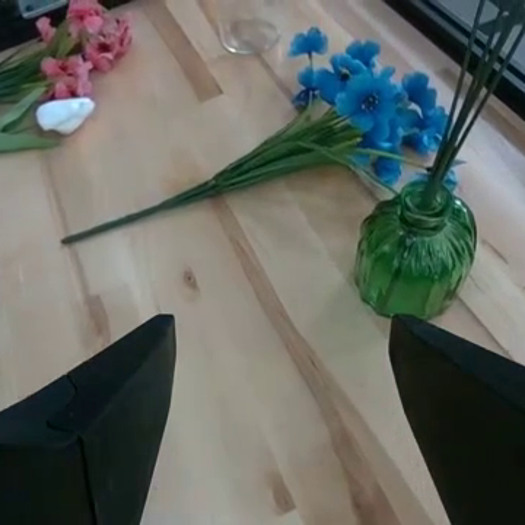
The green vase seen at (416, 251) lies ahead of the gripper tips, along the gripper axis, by 13.7 centimetres.
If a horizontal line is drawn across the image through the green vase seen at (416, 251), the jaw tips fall below it.
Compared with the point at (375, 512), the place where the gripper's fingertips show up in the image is higher.
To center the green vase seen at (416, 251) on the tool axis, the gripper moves 7.6 centimetres to the right and 2.8 centimetres down.
